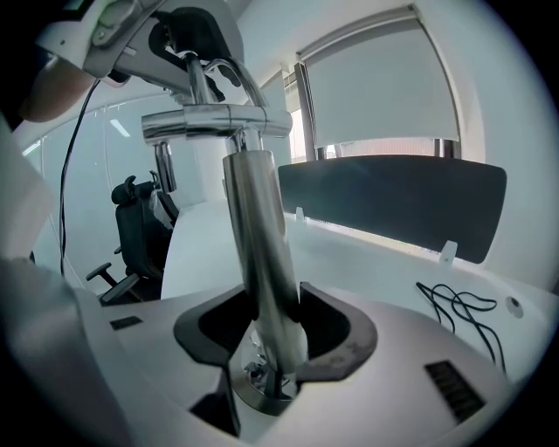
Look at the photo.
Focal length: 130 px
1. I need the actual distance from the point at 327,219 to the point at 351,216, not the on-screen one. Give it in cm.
10.7 cm
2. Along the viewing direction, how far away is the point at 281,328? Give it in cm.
8.4 cm
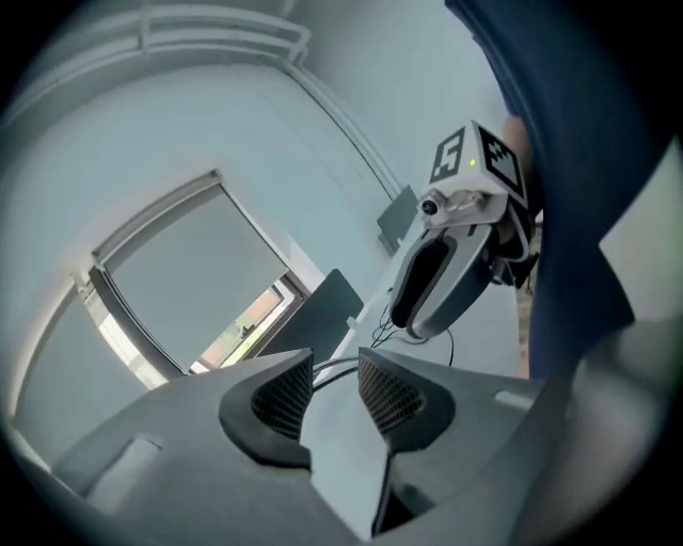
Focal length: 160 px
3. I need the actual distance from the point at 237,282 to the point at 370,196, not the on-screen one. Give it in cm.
106.5 cm
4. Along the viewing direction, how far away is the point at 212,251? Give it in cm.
63.1 cm
